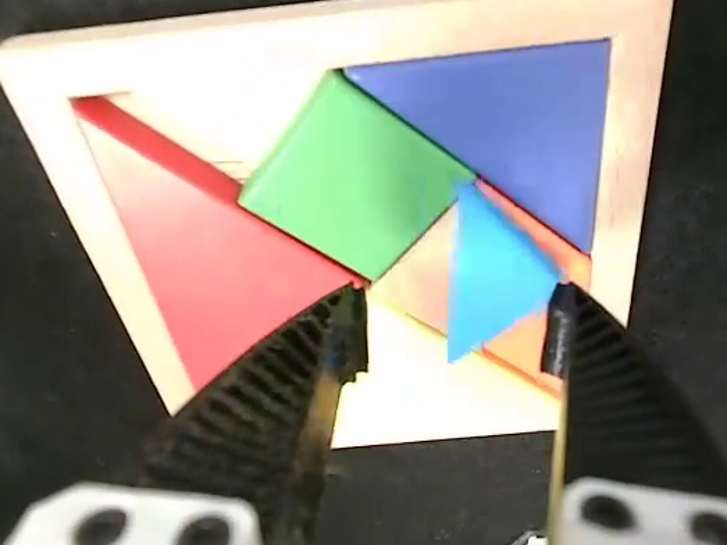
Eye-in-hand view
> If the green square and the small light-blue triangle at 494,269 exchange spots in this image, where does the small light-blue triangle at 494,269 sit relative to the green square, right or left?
left
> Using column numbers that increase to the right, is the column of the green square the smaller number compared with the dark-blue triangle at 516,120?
yes
